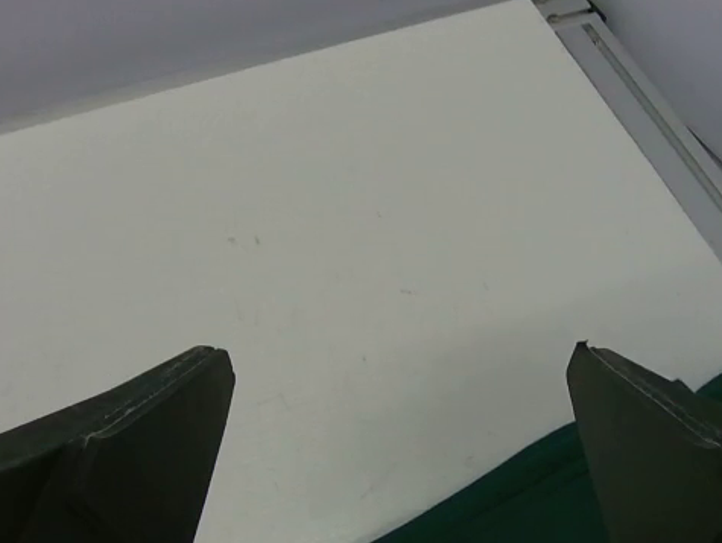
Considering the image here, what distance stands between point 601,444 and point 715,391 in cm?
20.5

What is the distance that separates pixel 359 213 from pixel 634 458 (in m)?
0.293

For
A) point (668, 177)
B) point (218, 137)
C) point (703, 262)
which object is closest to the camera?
point (703, 262)

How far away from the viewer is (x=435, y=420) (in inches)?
11.88

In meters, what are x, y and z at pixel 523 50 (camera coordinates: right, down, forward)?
(0.126, -0.171, 0.456)

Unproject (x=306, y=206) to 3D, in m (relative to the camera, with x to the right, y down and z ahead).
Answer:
(-0.035, -0.043, 0.395)

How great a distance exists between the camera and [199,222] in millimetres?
399

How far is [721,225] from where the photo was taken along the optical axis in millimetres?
350

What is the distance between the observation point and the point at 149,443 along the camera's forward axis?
0.346 ft

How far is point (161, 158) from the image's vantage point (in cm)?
43.9

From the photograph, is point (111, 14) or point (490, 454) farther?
point (111, 14)

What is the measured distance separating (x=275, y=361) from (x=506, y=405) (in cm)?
12.7

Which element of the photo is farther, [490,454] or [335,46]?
[335,46]

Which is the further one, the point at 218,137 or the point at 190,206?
the point at 218,137

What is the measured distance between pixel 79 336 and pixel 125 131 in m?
0.177

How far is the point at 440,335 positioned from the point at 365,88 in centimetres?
21.8

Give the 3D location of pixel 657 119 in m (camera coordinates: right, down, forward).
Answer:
(0.211, -0.109, 0.413)

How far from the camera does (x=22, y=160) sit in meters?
0.461

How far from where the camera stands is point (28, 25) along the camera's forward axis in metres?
0.461

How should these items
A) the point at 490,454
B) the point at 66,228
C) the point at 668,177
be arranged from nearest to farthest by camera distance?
the point at 490,454, the point at 668,177, the point at 66,228

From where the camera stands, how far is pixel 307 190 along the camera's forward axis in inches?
15.86

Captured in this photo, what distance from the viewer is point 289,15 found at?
504 millimetres

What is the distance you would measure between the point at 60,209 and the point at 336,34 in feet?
0.848
